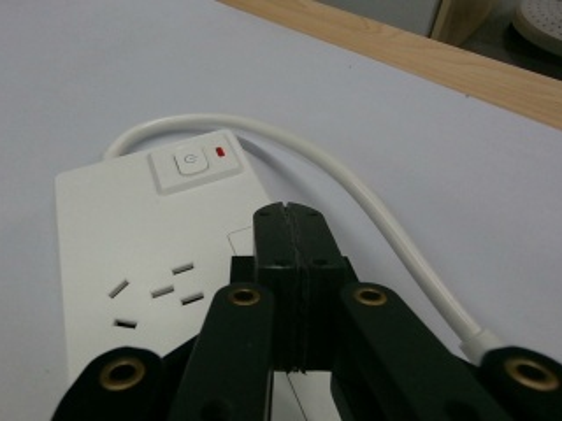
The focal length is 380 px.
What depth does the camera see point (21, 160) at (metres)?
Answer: Around 0.204 m.
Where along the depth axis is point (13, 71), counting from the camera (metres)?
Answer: I'd say 0.263 m.
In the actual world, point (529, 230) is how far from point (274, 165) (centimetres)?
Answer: Close to 12.4 cm.
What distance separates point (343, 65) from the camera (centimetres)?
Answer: It's 26.9 cm away.
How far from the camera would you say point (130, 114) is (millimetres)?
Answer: Approximately 231 mm.
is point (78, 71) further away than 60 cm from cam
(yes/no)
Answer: no
